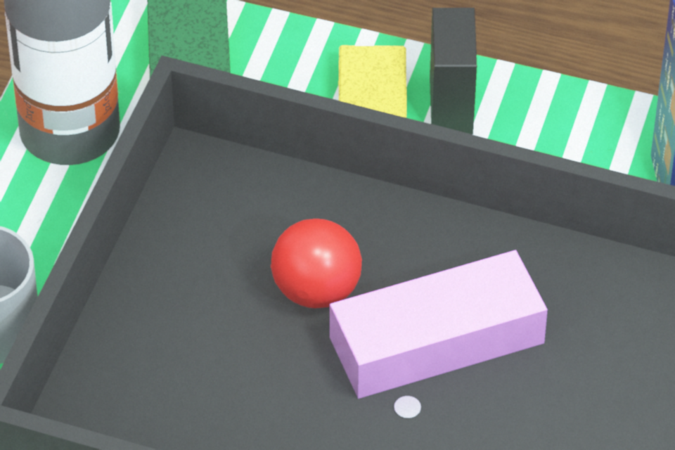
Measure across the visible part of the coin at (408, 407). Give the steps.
Real size: about 2.1 cm
Endpoints: (394, 407), (420, 407)
Apparent size = 420 - 394 = 26 px
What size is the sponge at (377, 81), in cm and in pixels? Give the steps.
Real size: about 5.8 cm
Endpoints: (339, 81), (406, 81)
Apparent size = 406 - 339 = 67 px
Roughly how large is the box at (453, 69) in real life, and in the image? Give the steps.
Real size: about 10.5 cm
Endpoints: (453, 8), (453, 129)
Apparent size = 129 - 8 = 121 px
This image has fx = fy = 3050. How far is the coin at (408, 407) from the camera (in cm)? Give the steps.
Depth = focal length * real size / apparent size = 3050 * 2.1 / 26 = 246.3 cm
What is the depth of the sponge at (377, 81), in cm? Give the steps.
Depth = focal length * real size / apparent size = 3050 * 5.8 / 67 = 264.0 cm
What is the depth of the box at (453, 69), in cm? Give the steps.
Depth = focal length * real size / apparent size = 3050 * 10.5 / 121 = 264.7 cm
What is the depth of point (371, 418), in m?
2.447
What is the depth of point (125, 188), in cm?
254.7
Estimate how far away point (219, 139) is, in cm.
263.6
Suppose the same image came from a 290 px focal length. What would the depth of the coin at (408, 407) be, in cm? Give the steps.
Depth = focal length * real size / apparent size = 290 * 2.1 / 26 = 23.4 cm
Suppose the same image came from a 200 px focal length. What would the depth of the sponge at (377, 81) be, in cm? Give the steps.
Depth = focal length * real size / apparent size = 200 * 5.8 / 67 = 17.3 cm
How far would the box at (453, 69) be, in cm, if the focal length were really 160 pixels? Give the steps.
Depth = focal length * real size / apparent size = 160 * 10.5 / 121 = 13.9 cm
